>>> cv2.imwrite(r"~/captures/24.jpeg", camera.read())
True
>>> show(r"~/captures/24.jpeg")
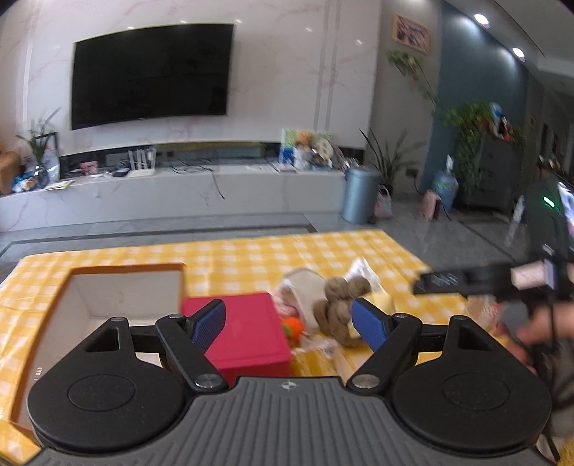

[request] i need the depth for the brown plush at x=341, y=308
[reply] Around 0.4m.
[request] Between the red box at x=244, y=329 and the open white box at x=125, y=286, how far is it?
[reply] Around 0.2m.
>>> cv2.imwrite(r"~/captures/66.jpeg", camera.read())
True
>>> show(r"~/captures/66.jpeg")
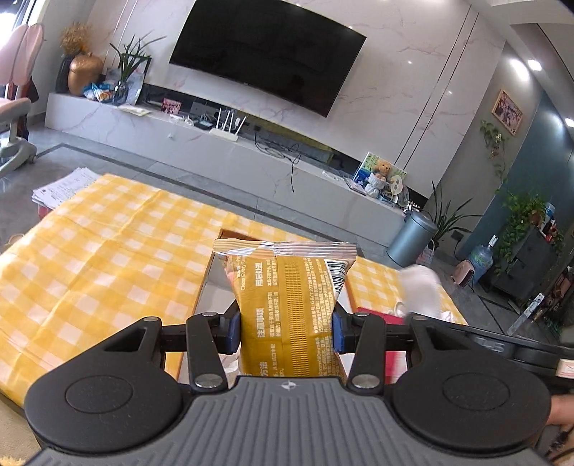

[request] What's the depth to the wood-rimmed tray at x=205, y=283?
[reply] Around 0.4m.
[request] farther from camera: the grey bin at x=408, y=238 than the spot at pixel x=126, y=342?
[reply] Yep.
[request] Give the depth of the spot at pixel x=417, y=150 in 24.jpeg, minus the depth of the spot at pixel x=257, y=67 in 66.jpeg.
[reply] 0.8m.
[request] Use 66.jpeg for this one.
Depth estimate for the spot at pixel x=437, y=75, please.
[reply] Around 1.5m.
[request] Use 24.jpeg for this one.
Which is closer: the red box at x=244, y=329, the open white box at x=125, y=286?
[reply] The red box.
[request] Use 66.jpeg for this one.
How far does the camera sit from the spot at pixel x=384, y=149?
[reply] Around 1.9m.
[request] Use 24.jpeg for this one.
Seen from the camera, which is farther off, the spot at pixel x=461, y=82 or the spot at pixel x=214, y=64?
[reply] The spot at pixel x=461, y=82.
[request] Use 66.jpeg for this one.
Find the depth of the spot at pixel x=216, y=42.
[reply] Around 1.4m.
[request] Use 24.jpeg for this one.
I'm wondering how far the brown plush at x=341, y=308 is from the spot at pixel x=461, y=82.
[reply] Around 2.8m.
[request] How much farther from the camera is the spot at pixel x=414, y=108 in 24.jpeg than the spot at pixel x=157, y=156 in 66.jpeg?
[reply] 0.4m.
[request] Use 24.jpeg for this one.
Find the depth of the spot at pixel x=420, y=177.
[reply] Around 2.4m.
